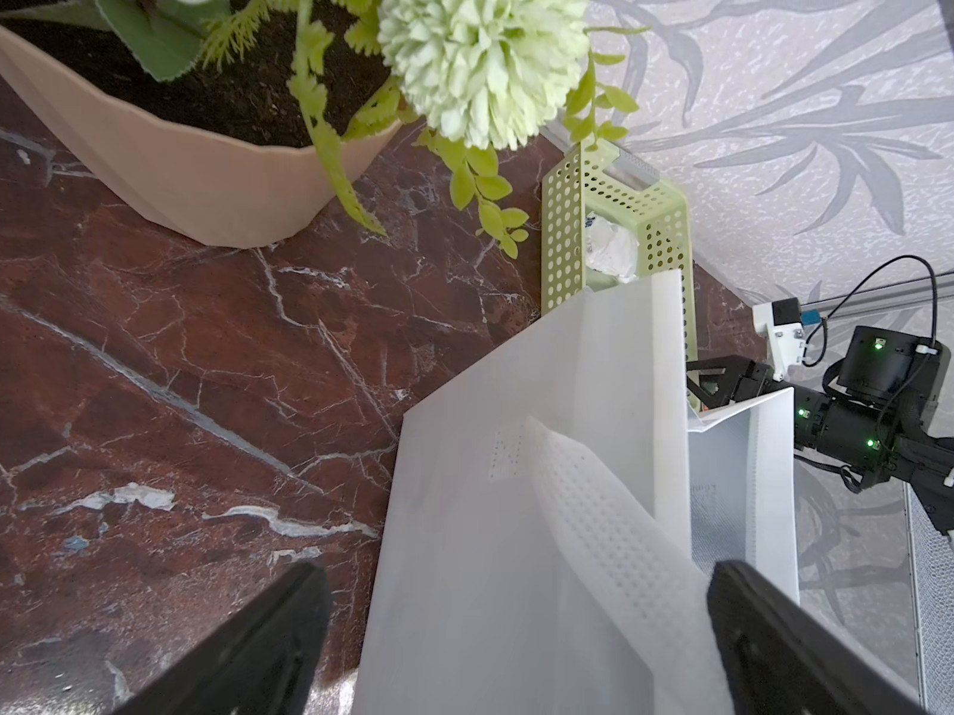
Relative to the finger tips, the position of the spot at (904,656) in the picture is lower.
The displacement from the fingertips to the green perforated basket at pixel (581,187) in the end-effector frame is 0.073 metres right, 0.042 metres up and 0.426 metres forward.
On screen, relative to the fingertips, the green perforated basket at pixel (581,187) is higher.
